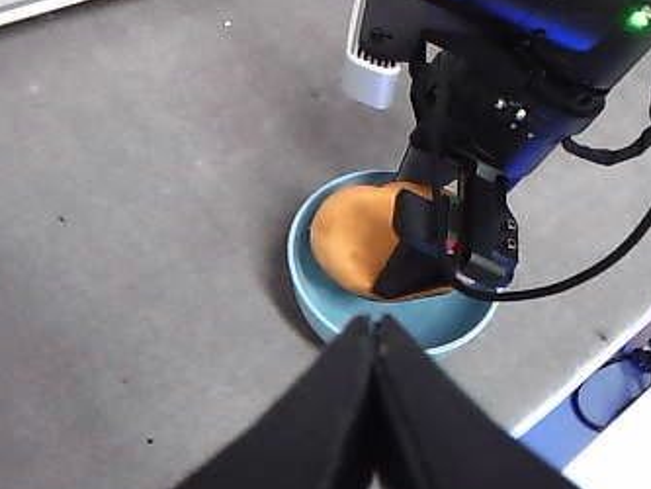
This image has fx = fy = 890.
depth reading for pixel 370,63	41.0cm
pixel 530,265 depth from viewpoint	56.1cm
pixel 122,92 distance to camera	58.7cm
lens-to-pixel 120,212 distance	53.8cm
